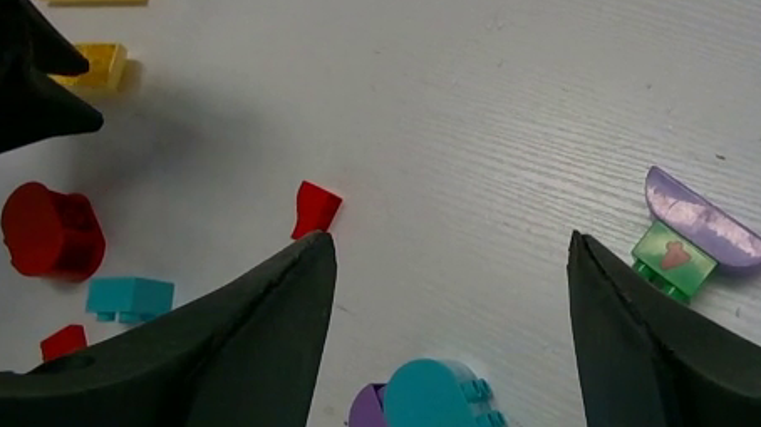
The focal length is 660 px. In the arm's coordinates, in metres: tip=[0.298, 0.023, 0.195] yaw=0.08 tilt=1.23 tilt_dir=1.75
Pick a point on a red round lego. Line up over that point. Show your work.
Red round lego: at (51, 228)
Spot straight below the gripper: (569, 328)
Error right in the image ≈ -0.301 m
Error up in the image ≈ 0.059 m
Image right, in the arm's axes = (cos(yaw), sin(yaw)) = (cos(0.08), sin(0.08)) = (0.997, 0.080)
Image up, in the arm's axes = (-sin(yaw), cos(yaw)) = (-0.080, 0.997)
Move = error right × image right + error up × image up = -0.301 × (0.997, 0.080) + 0.059 × (-0.080, 0.997) = (-0.305, 0.035) m
Goal = tip + move = (0.298, 0.023) + (-0.305, 0.035) = (-0.007, 0.058) m
Distance to move = √((-0.305)² + 0.035²) = 0.307 m
Lined up before the move (within 0.02 m)? 0.307 ≥ 0.02, so no
